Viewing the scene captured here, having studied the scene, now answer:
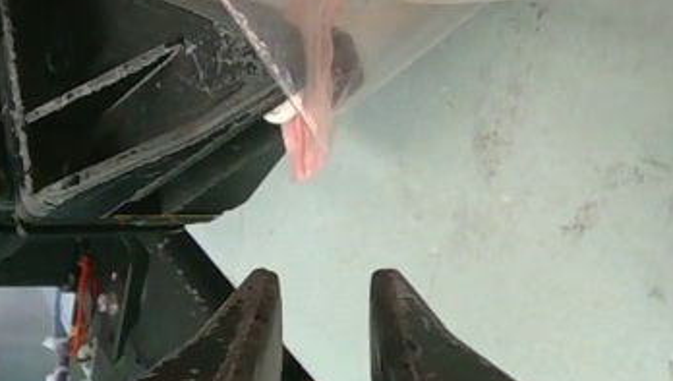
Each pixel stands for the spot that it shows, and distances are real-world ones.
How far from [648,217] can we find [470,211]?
59mm

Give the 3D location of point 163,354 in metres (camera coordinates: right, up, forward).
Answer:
(-0.021, -0.020, 0.102)

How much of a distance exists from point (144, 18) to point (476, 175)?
9.9 cm

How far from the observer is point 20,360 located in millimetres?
673

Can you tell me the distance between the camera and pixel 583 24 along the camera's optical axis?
0.662 feet

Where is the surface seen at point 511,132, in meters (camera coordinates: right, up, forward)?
(0.046, 0.015, 0.222)

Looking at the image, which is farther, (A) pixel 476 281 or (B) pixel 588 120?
(A) pixel 476 281

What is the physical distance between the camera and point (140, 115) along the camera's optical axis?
0.19 m

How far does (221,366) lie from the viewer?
0.334 ft

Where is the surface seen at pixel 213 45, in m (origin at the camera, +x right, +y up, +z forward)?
(-0.026, 0.031, 0.176)

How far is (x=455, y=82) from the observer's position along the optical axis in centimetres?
24.1

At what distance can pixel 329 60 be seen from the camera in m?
0.16

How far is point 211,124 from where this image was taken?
17.4cm

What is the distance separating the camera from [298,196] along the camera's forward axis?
31.6cm

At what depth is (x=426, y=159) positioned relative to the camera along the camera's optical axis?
25.1 cm

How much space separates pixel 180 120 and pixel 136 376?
96 mm

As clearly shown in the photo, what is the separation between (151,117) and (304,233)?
0.13 meters

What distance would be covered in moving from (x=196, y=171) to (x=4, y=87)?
0.181 ft
